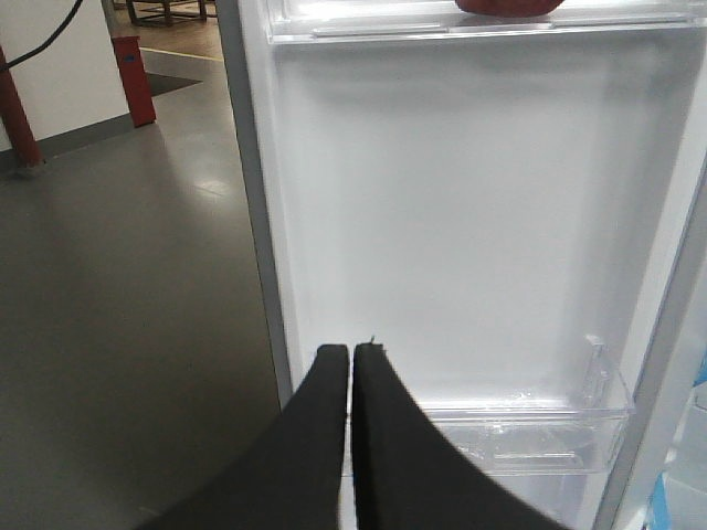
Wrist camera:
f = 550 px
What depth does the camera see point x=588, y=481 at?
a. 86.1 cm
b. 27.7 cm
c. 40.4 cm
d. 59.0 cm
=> d
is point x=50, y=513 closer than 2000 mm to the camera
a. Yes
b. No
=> a
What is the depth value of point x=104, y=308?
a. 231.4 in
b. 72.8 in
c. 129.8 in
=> b
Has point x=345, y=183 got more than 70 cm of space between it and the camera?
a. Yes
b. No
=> b
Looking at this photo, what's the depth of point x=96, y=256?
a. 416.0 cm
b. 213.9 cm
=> b
